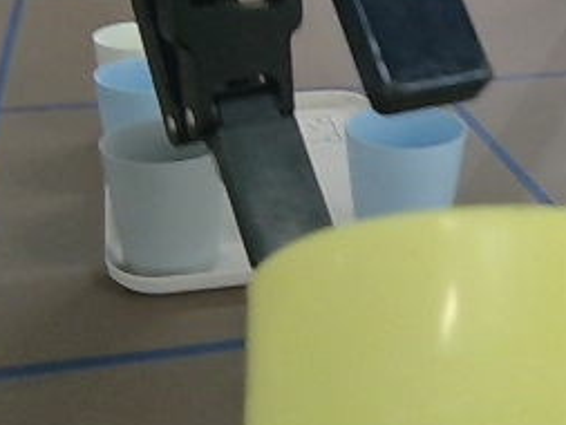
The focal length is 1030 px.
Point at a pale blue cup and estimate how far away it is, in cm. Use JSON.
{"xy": [406, 157], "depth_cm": 62.1}
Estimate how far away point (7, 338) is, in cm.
56.8
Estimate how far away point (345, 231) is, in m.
0.130
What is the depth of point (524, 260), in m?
0.121
